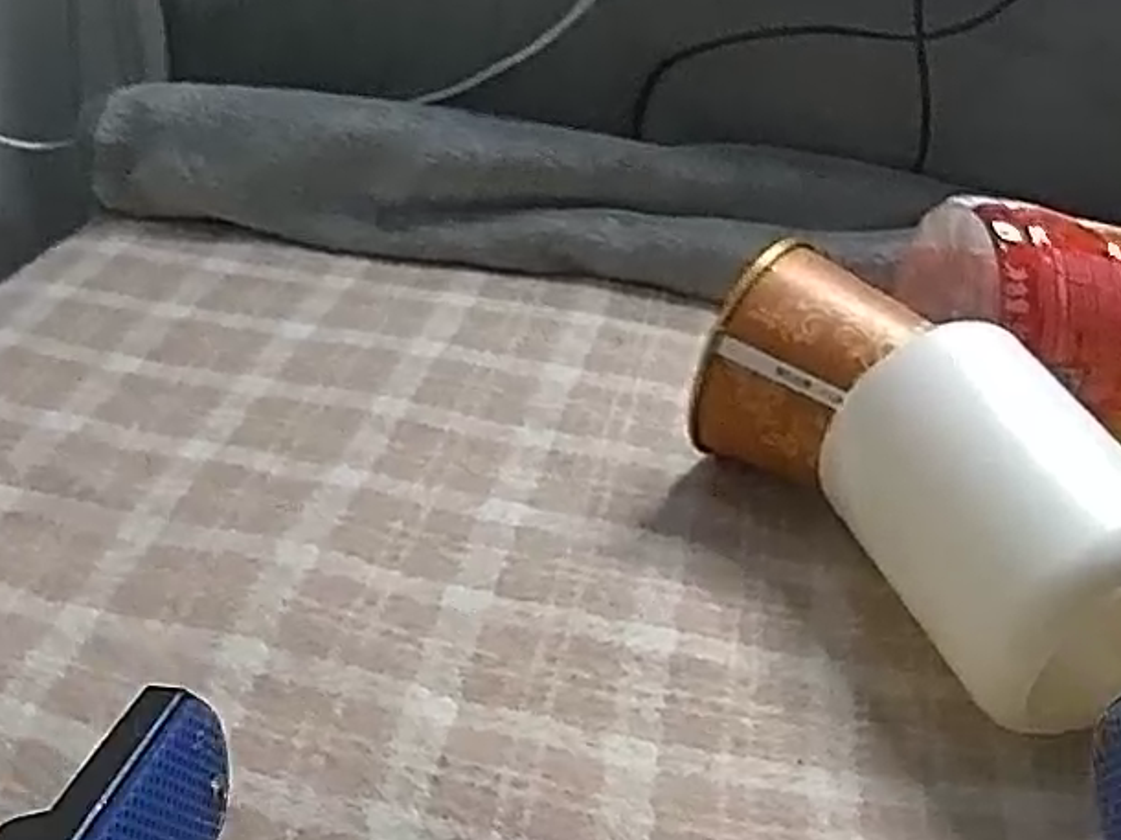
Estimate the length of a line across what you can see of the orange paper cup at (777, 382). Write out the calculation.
Physical size ≈ 6.4 cm
Endpoints: (727, 459), (851, 274)
Size in pixels = √((851 − 727)² + (459 − 274)²) = 223 px
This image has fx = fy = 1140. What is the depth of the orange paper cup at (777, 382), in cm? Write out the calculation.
Distance = focal length × physical size / size in pixels = 1140 × 6.4 / 223 = 32.7 cm
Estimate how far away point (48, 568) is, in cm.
26.5
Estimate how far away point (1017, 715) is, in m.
0.251
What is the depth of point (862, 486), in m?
0.293
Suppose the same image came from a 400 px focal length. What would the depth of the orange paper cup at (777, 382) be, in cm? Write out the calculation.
Distance = focal length × physical size / size in pixels = 400 × 6.4 / 223 = 11.5 cm
